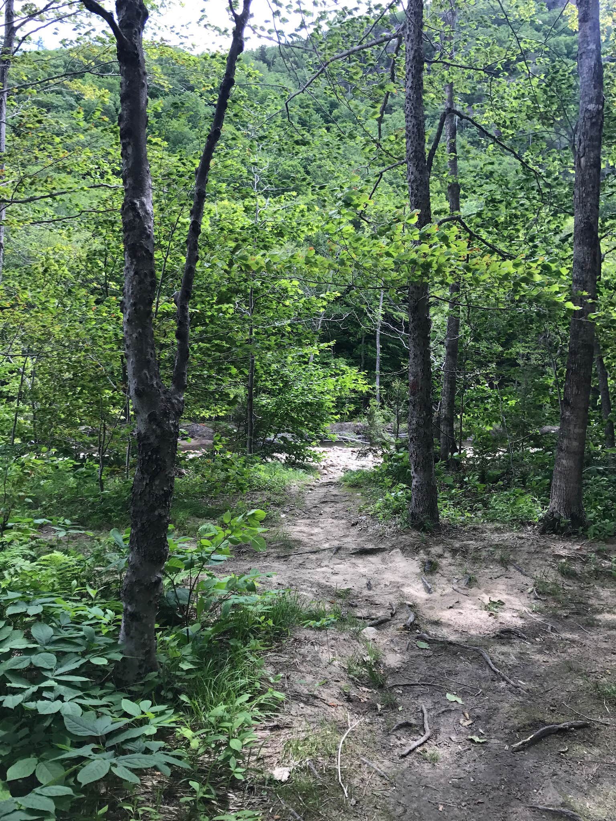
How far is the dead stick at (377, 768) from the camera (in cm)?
265.4
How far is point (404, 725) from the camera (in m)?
3.102
